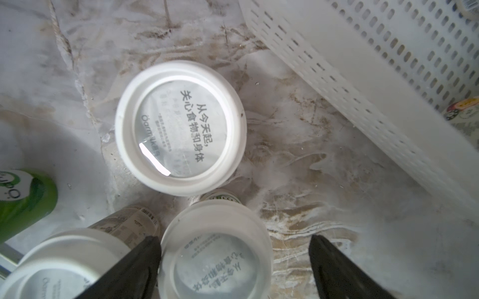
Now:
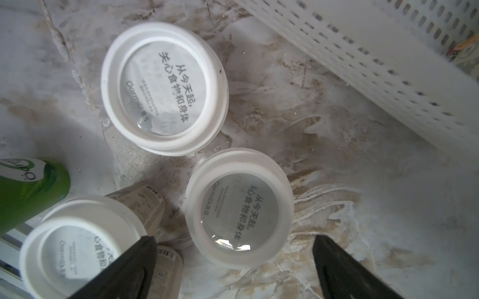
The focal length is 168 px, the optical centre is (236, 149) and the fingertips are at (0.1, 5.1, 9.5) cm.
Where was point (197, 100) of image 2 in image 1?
[215, 141]
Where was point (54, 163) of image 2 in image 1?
[42, 177]
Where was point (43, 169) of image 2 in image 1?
[29, 185]
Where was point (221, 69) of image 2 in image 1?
[242, 113]
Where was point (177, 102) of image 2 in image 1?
[192, 140]
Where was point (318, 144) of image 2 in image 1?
[322, 181]
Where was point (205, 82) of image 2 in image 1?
[226, 126]
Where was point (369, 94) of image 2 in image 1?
[375, 140]
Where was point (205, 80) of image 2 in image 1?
[227, 123]
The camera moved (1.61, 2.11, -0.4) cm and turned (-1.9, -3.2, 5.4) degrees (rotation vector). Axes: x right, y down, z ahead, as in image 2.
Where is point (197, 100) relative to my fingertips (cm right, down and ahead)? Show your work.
Match in image 1: (215, 141)
Lens distortion: small, but non-square pixels can throw off triangulation
Depth ≈ 10.2 cm
Right of the camera ≈ -2.3 cm
Down from the camera ≈ -2.7 cm
Offset = (right, down, depth) - fingertips = (-2.3, -2.7, 10.2) - (0.1, 5.1, 9.5) = (-2.4, -7.8, 0.7) cm
Would the fingertips close on that exact spot? no
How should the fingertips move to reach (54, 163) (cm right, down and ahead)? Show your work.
Match in image 1: (42, 177)
Lens distortion: small
With the camera's turn undone = (42, 177) rotated by (1.9, 3.2, -5.4) degrees = (67, 186)
Parallax in y = 186 - 163 = 23 px
Pixels from centre = 186 - 149 = 37 px
Depth = (focal length × move down - pixels from centre × move ahead) / parallax = (168 × 2.11 - 37 × (-0.4)) / 23 = (354.48 - (-14.8)) / 23 = 369.28 / 23 = 16.1 cm
Right of the camera = (x - centre x) × depth / focal length = (54 - 236) × 16.1 / 168 = -17.4 cm
Down from the camera = (y - centre y) × depth / focal length = (163 - 149) × 16.1 / 168 = 1.3 cm
Offset = (right, down, depth) - fingertips = (-17.4, 1.3, 16.1) - (0.1, 5.1, 9.5) = (-17.5, -3.8, 6.6) cm
Would the fingertips close on that exact spot? no
